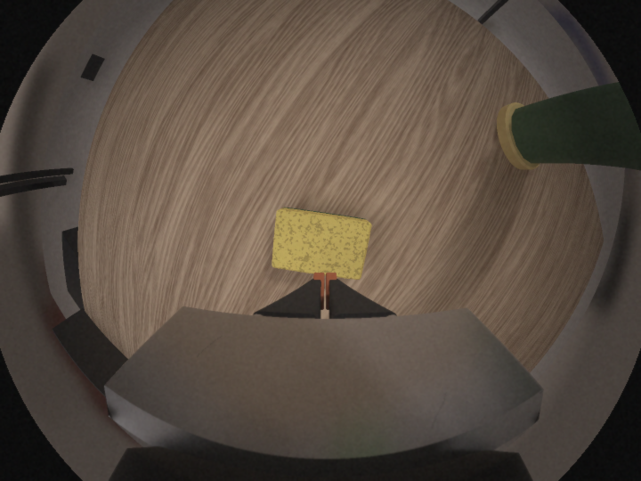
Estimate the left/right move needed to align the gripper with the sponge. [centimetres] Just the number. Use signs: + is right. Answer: -0.5
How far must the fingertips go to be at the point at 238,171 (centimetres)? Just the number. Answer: 15.1
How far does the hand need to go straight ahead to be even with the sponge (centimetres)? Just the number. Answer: 7.0
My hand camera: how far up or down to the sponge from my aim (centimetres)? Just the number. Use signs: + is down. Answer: -0.3
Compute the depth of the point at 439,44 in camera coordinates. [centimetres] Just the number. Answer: 14.6
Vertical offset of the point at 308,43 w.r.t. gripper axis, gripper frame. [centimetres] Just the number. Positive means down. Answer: -22.1
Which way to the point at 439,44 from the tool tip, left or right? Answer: right
